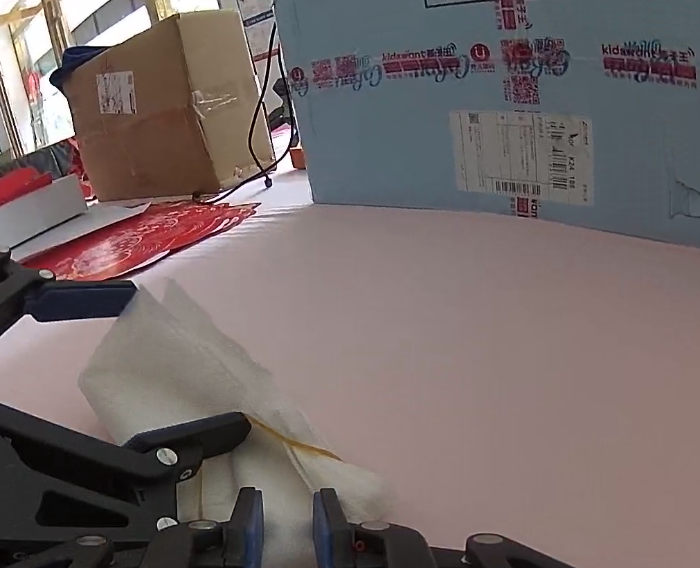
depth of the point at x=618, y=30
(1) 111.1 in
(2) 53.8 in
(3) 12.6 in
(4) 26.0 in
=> 3
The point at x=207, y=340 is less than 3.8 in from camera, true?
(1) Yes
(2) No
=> 2
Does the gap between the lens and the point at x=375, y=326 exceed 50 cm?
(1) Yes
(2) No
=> 2
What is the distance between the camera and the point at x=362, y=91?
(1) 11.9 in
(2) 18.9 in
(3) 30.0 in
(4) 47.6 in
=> 2
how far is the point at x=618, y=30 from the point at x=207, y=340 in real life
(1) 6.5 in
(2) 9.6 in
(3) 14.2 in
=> 3
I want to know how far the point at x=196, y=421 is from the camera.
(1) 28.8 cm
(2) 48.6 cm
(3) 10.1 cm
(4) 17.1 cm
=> 4
